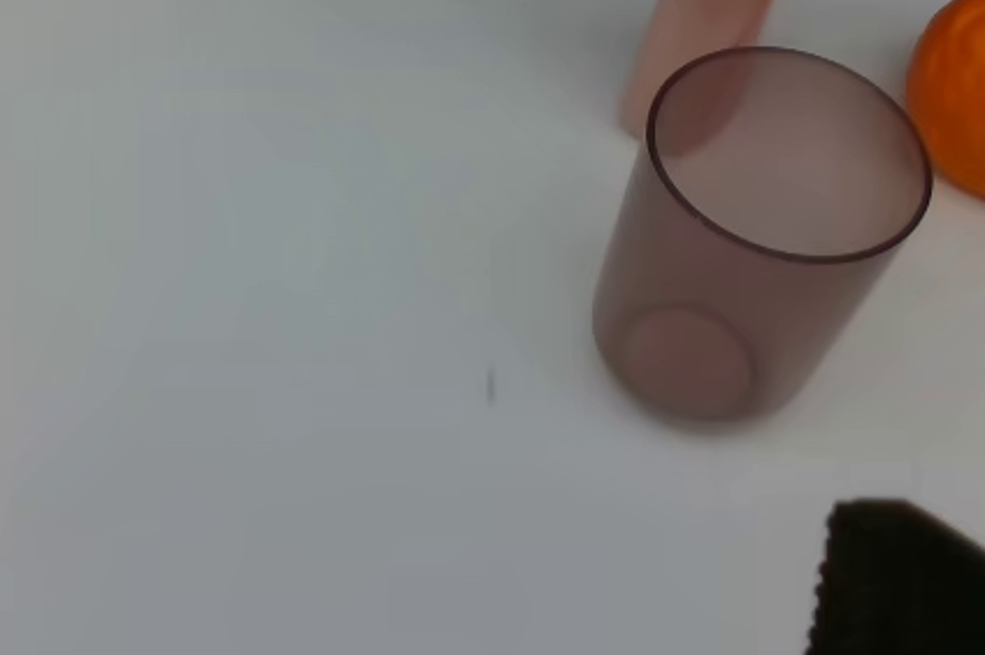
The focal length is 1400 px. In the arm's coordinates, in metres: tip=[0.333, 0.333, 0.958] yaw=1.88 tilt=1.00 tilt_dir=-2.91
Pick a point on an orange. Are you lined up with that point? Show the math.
Orange: at (979, 91)
Spot straight below the gripper: below the image
Offset right in the image ~ 0.223 m
Offset up in the image ~ 0.229 m
Image right, in the arm's axes = (cos(yaw), sin(yaw)) = (cos(1.88), sin(1.88)) = (-0.304, 0.953)
Image up, in the arm's axes = (-sin(yaw), cos(yaw)) = (-0.953, -0.304)
Move = offset right * image right + offset up * image up = 0.223 * (-0.304, 0.953) + 0.229 * (-0.953, -0.304) = (-0.286, 0.143) m
Goal = tip + move = (0.333, 0.333) + (-0.286, 0.143) = (0.047, 0.476) m
Distance to move = sqrt((-0.286)**2 + 0.143**2) = 0.320 m
Lined up (within 0.02 m)? 0.320 >= 0.02, so no
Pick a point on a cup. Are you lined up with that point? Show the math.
Cup: at (779, 189)
Spot straight below the gripper: below the image
Offset right in the image ~ 0.141 m
Offset up in the image ~ 0.172 m
Image right, in the arm's axes = (cos(yaw), sin(yaw)) = (cos(1.88), sin(1.88)) = (-0.304, 0.953)
Image up, in the arm's axes = (-sin(yaw), cos(yaw)) = (-0.953, -0.304)
Move = offset right * image right + offset up * image up = 0.141 * (-0.304, 0.953) + 0.172 * (-0.953, -0.304) = (-0.207, 0.082) m
Goal = tip + move = (0.333, 0.333) + (-0.207, 0.082) = (0.126, 0.415) m
Distance to move = sqrt((-0.207)**2 + 0.082**2) = 0.223 m
Lined up (within 0.02 m)? 0.223 >= 0.02, so no
